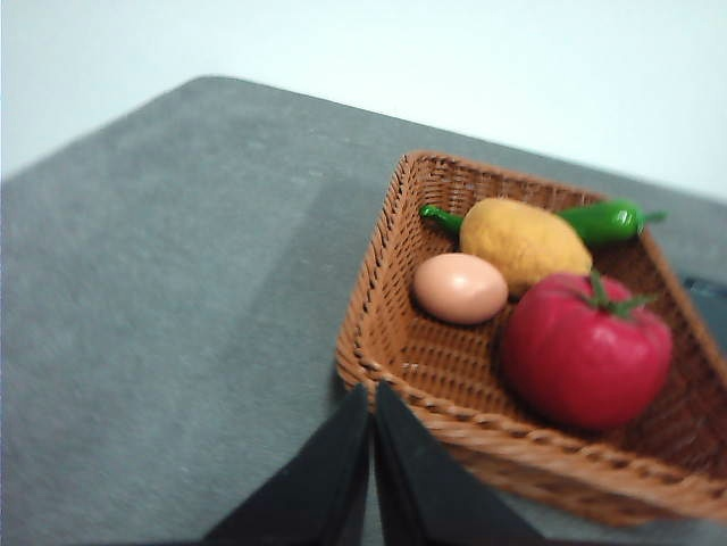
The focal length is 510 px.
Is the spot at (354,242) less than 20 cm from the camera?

no

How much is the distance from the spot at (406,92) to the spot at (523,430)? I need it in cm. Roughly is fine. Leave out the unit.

58

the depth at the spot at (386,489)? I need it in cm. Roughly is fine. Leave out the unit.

10

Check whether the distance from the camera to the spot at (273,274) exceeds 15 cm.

yes

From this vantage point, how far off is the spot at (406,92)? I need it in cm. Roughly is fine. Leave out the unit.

70

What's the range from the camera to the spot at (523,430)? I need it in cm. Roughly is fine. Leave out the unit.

20

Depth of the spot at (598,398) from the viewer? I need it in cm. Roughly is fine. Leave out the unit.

24

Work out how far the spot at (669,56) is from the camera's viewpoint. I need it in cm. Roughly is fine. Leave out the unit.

64

